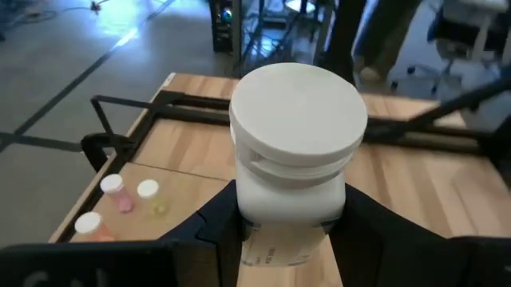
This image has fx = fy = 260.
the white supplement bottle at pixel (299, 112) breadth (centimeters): 3.4
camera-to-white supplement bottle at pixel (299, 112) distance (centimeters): 6.9
